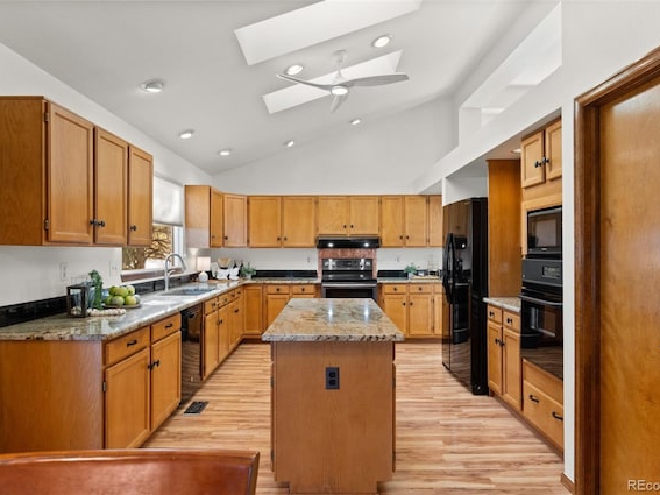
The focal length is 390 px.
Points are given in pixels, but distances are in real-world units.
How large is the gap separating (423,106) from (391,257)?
250 cm

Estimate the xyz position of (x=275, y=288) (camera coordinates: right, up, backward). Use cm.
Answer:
(-80, -59, -570)

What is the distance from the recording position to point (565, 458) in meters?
2.22

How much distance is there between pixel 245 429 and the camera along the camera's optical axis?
292cm

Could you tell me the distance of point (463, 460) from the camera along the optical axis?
2.49m

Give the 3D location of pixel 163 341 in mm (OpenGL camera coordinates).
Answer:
(-1214, -687, -2845)

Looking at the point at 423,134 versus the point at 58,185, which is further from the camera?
the point at 423,134

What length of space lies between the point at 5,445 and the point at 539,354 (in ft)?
10.4

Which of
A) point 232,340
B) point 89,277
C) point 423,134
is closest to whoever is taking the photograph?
point 89,277

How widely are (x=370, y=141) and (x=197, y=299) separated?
4034 millimetres

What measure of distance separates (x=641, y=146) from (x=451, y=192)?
2874 millimetres

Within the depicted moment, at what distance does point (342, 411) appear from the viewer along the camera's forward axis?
2.09 metres

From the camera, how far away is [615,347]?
6.46 ft

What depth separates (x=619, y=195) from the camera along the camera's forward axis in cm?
193

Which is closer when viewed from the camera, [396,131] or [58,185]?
[58,185]

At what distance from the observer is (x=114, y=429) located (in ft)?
7.15

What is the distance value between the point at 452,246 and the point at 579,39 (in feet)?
7.40

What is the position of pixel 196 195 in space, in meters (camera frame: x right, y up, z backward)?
(-1.77, 0.69, -5.17)

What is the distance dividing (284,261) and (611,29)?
202 inches

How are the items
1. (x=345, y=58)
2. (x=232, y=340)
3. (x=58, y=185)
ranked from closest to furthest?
1. (x=58, y=185)
2. (x=345, y=58)
3. (x=232, y=340)

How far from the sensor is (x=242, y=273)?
20.1 ft

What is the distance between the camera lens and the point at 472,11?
342 centimetres

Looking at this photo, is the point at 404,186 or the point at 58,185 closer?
the point at 58,185
